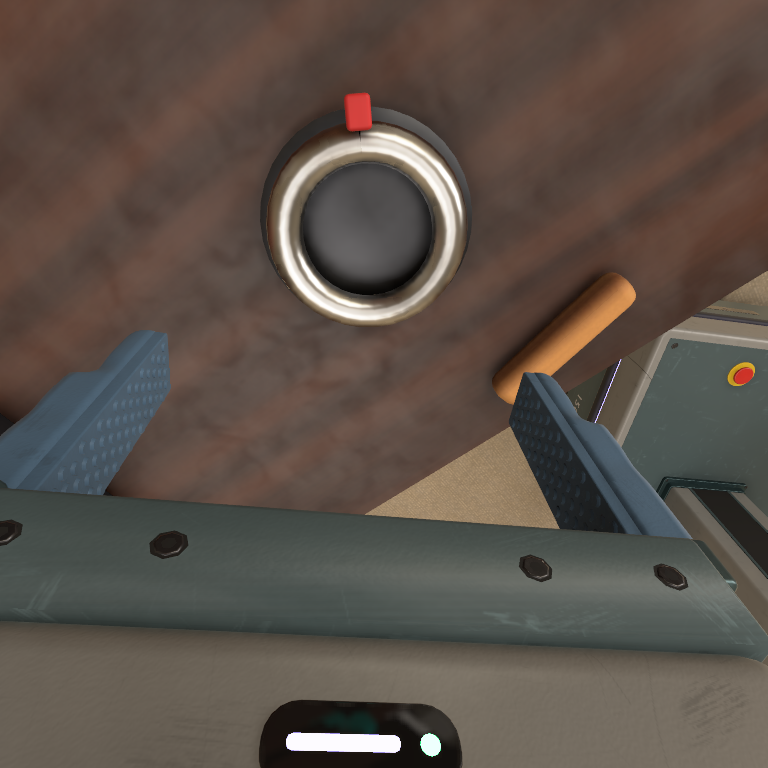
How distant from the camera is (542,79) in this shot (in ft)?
0.833

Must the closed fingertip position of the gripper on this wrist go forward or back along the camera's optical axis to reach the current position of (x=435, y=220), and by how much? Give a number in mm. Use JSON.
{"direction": "forward", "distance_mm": 87}

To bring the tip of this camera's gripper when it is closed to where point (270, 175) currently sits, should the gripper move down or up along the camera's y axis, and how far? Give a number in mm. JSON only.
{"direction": "up", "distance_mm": 103}

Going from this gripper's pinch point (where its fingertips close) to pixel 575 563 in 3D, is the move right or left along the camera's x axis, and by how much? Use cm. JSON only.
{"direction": "right", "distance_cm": 3.9}

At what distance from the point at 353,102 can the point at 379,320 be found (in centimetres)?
10.2

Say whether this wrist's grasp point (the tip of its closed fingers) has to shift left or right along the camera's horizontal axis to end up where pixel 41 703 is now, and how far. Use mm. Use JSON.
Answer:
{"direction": "left", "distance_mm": 21}

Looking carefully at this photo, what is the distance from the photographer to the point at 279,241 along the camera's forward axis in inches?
9.74

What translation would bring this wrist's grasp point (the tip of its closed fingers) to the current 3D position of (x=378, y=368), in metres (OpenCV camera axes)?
(0.008, -0.009, 0.163)

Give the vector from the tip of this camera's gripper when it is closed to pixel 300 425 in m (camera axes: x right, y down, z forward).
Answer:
(-0.045, 0.029, 0.181)

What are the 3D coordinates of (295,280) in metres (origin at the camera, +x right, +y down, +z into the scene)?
(-0.045, -0.052, 0.257)

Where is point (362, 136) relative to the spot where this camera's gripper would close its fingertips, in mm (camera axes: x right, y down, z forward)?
(2, -109, 64)

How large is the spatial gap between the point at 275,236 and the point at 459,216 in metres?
0.090

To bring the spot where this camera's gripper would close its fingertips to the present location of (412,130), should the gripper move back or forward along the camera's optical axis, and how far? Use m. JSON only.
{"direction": "forward", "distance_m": 0.084}

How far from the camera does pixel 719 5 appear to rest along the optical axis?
24.3 centimetres

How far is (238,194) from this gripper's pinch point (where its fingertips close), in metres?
0.162

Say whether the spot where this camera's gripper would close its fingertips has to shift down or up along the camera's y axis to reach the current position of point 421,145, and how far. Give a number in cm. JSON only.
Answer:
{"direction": "up", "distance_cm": 10.8}

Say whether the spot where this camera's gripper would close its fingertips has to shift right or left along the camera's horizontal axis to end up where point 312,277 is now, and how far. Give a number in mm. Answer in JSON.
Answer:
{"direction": "left", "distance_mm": 25}

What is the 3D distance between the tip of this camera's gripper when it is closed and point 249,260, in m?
0.158

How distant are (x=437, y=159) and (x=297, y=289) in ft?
0.301

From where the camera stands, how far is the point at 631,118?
0.264m
